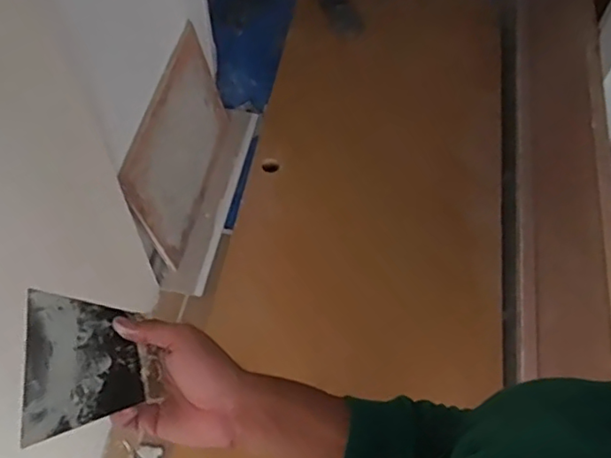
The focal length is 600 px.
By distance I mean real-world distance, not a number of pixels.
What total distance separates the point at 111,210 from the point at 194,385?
0.927m

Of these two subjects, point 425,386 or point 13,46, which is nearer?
point 13,46

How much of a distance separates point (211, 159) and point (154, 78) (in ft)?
1.261

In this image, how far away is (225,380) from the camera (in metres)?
0.469

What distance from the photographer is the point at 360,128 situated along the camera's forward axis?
2.003 meters

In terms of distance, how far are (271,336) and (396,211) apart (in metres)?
0.488

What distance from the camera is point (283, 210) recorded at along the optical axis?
1745 millimetres

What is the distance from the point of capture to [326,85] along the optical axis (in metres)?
2.152

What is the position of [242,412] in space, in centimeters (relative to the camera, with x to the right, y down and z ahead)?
(-5.0, 14.3, 46.6)

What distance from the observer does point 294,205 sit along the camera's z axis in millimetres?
1731

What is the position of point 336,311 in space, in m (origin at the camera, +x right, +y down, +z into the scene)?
(0.080, 0.210, 1.524)

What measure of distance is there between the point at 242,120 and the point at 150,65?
0.583 m

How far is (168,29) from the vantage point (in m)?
1.655

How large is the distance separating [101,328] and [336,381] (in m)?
1.092

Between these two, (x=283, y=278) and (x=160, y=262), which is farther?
(x=160, y=262)

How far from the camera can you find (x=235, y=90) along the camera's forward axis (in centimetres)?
215.2

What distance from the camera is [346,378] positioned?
4.967 feet

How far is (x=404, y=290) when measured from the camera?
1.535 m

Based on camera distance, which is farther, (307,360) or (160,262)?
(160,262)

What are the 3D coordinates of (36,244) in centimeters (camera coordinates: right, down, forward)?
(-44.4, 2.5, 99.5)

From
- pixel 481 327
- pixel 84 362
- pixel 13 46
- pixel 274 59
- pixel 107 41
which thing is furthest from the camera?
pixel 274 59

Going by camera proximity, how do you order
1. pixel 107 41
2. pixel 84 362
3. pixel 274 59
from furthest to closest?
pixel 274 59
pixel 107 41
pixel 84 362

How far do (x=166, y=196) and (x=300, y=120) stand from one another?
24.04 inches
